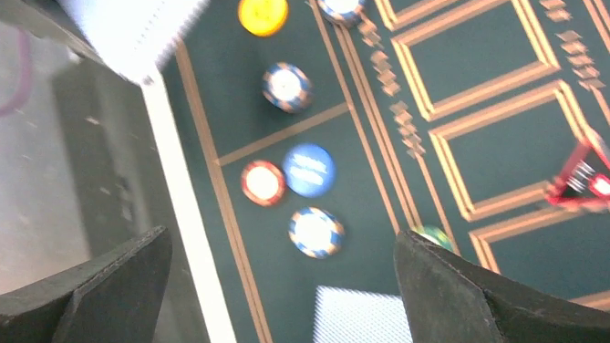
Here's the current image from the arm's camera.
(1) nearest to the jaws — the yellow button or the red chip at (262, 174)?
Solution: red chip
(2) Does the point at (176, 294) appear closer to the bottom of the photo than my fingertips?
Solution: yes
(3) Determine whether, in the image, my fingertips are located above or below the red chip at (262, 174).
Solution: below
